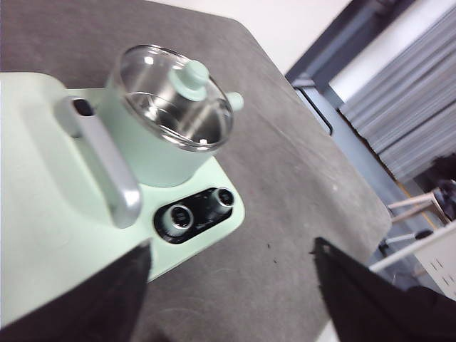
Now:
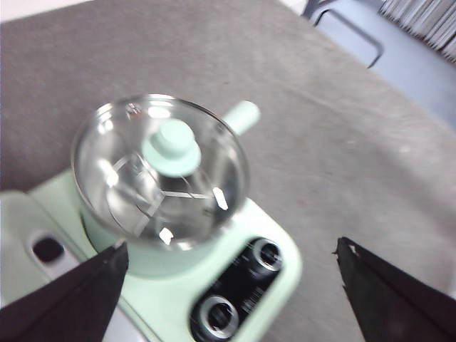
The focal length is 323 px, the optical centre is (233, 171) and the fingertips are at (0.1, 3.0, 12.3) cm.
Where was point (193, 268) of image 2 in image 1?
[167, 186]
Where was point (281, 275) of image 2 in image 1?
[228, 217]
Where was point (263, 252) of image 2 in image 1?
[220, 195]
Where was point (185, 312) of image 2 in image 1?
[153, 211]
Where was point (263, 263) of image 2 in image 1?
[220, 201]
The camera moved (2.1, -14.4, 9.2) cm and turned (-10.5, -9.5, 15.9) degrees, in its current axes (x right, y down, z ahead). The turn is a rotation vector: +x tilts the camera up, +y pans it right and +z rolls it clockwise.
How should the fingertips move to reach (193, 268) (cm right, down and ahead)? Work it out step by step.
Same point in image 1: (167, 186)
Lens distortion: small
With the camera's turn undone = (167, 186) rotated by (10.5, 9.5, -15.9) degrees = (219, 137)
Shift in y = 137 − 268 = -131 px
Pixels from centre = 137 − 171 = -34 px
Depth = (focal length × move down − pixels from centre × move ahead) ÷ shift = (323 × (-14.4) − (-34) × 9.2) ÷ (-131) = (-4651.2 − (-312.8)) ÷ (-131) = -4338.4 ÷ (-131) = 33.1 cm
Right of the camera = (x − centre x) × depth ÷ focal length = (193 − 233) × 33.1 ÷ 323 = -4.1 cm
Down from the camera = (y − centre y) × depth ÷ focal length = (268 − 171) × 33.1 ÷ 323 = 9.9 cm
From the fingertips = (right, down, depth) − fingertips = (-4.1, 9.9, 33.1) − (0.1, 3.0, 12.3) = (-4.2, 6.9, 20.8) cm
Is that point where the fingertips would close? no
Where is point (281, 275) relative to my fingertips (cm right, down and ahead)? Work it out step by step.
Same point in image 1: (228, 217)
Lens distortion: small
With the camera's turn undone = (228, 217) rotated by (10.5, 9.5, -15.9) degrees = (286, 150)
Shift in y = 150 − 275 = -125 px
Pixels from centre = 150 − 171 = -21 px
Depth = (focal length × move down − pixels from centre × move ahead) ÷ shift = (323 × (-14.4) − (-21) × 9.2) ÷ (-125) = (-4651.2 − (-193.2)) ÷ (-125) = -4458 ÷ (-125) = 35.7 cm
Right of the camera = (x − centre x) × depth ÷ focal length = (281 − 233) × 35.7 ÷ 323 = 5.3 cm
Down from the camera = (y − centre y) × depth ÷ focal length = (275 − 171) × 35.7 ÷ 323 = 11.5 cm
From the fingertips = (right, down, depth) − fingertips = (5.3, 11.5, 35.7) − (0.1, 3.0, 12.3) = (5.2, 8.5, 23.4) cm
Is that point where the fingertips would close? no
